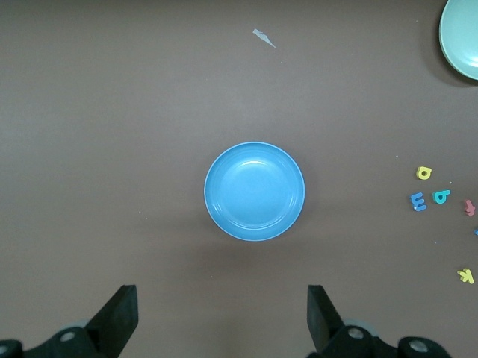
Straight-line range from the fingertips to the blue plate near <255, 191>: 422 mm.
